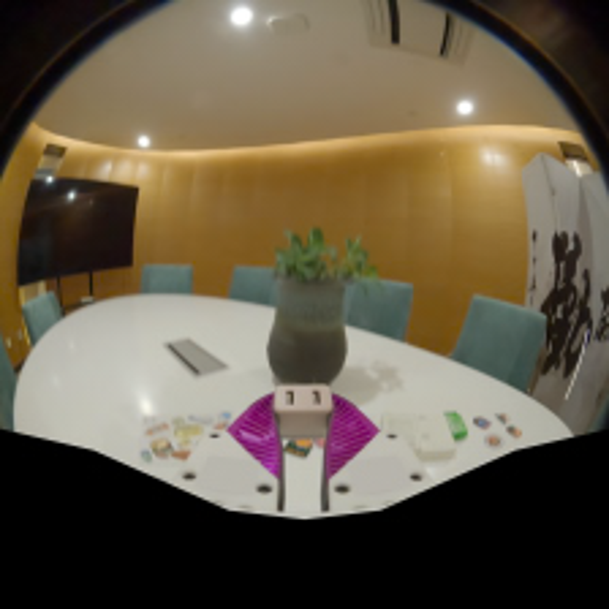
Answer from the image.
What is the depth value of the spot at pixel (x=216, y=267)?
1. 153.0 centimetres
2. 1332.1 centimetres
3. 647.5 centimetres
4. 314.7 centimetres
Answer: 4
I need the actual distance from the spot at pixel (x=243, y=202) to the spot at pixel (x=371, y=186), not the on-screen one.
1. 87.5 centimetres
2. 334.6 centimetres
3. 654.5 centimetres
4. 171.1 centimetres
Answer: 4
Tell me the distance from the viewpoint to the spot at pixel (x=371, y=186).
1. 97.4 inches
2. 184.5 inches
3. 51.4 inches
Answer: 1
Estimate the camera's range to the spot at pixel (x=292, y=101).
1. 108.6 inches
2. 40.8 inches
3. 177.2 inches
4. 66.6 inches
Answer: 4
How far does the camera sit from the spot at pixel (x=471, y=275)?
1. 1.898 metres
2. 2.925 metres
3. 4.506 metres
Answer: 1
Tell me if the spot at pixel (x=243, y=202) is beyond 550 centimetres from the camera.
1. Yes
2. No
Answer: 2
